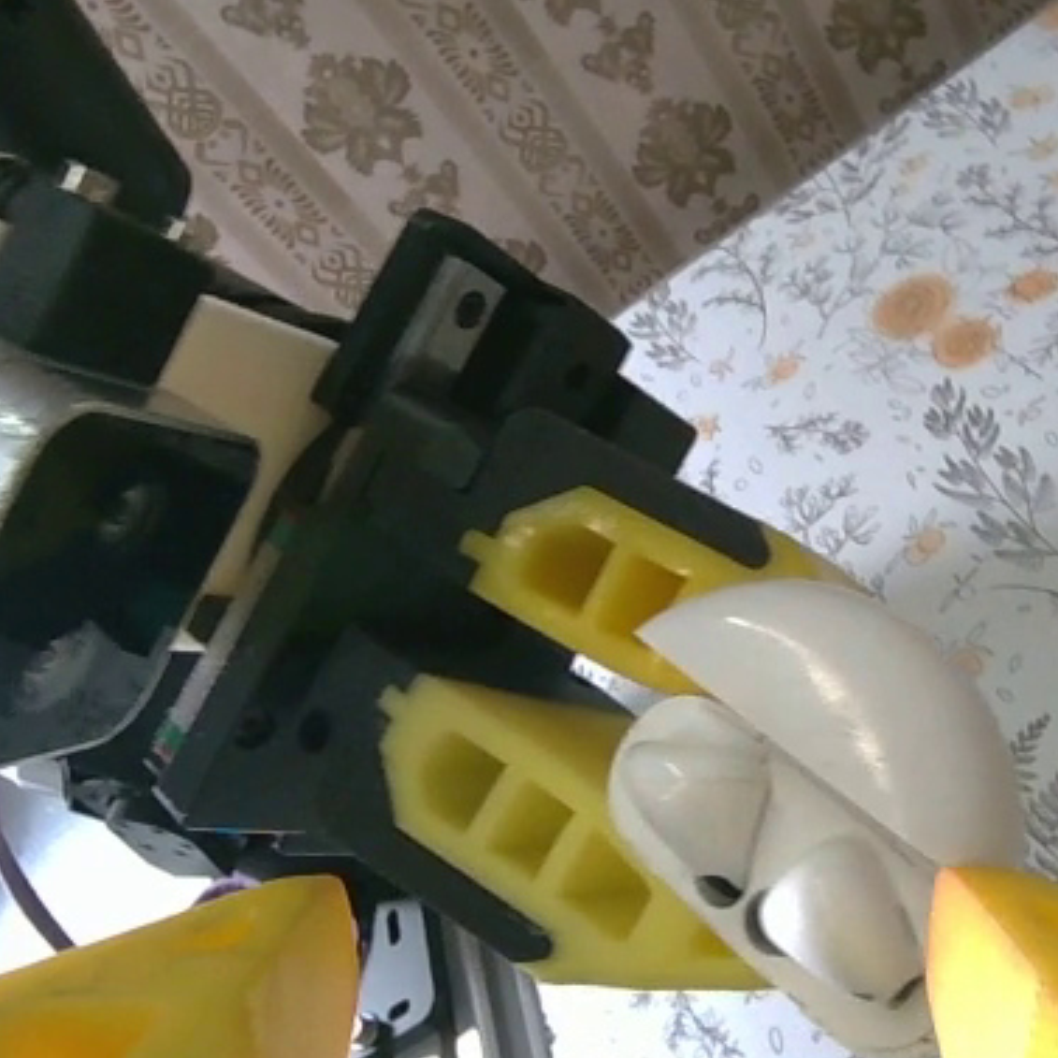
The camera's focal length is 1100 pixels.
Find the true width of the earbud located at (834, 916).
1.2 cm
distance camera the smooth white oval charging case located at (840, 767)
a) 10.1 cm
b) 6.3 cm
a
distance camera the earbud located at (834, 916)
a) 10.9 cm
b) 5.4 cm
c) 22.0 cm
a
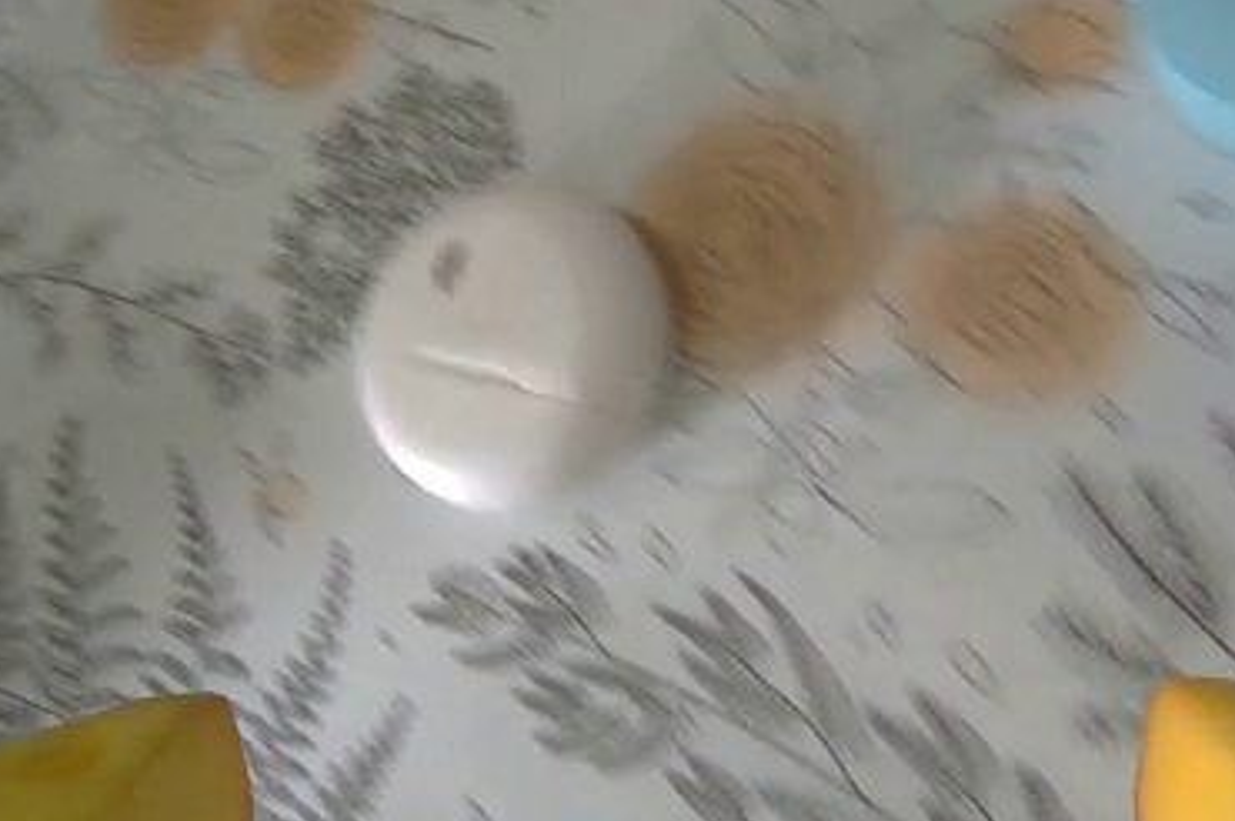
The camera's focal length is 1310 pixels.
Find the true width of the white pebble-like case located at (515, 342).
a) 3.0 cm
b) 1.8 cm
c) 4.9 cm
c
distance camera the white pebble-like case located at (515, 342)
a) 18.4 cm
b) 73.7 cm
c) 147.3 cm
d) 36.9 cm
a
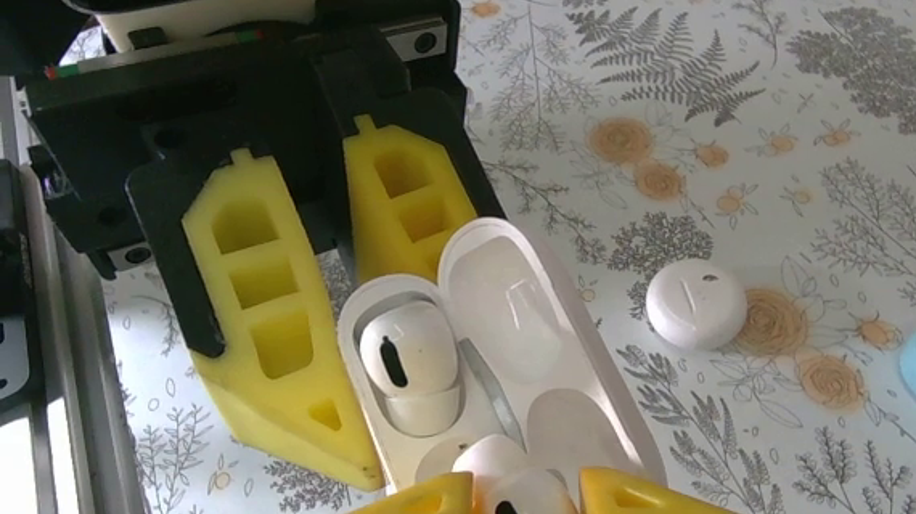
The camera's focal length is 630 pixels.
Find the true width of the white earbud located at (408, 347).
1.4 cm
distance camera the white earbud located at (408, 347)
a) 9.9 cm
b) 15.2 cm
a
